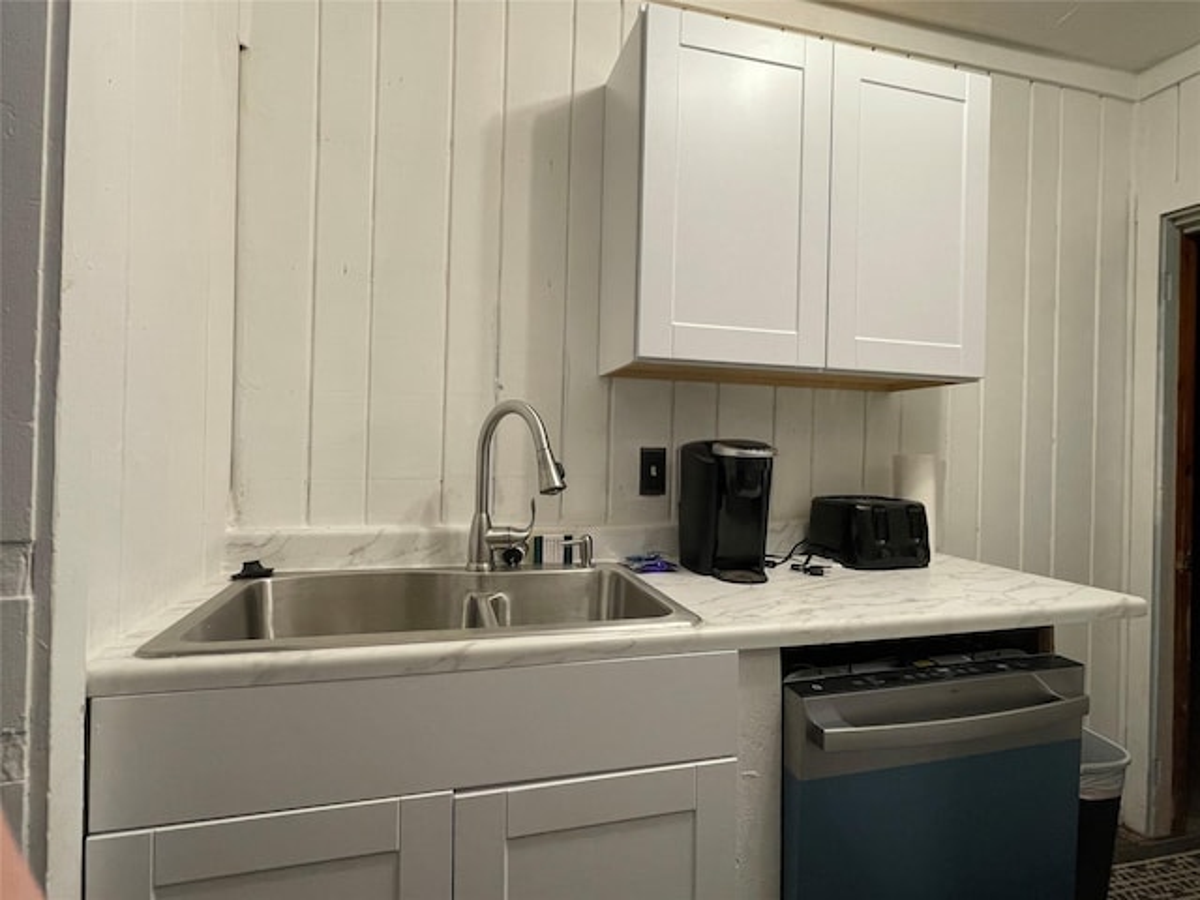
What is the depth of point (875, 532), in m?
1.455
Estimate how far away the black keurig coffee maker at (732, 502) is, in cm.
133.4
